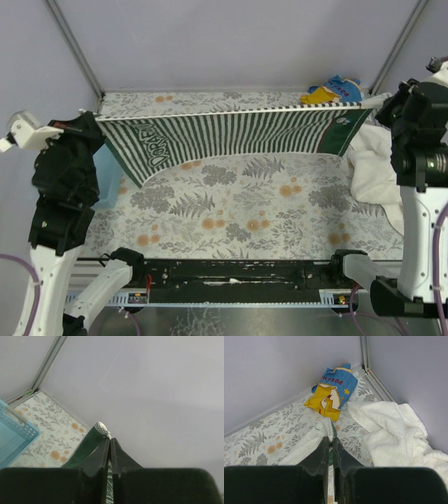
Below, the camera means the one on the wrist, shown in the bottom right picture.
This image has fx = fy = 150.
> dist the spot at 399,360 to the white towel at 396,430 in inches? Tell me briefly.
About 8.7 inches, straight-line.
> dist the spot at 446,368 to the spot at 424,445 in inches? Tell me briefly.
About 8.4 inches, straight-line.
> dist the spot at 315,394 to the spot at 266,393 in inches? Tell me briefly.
About 8.7 inches, straight-line.
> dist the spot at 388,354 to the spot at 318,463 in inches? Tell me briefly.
About 21.1 inches, straight-line.
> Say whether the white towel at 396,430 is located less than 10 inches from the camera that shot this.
no
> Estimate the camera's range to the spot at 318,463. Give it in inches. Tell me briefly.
The camera is 3.2 inches from the spot at 318,463.
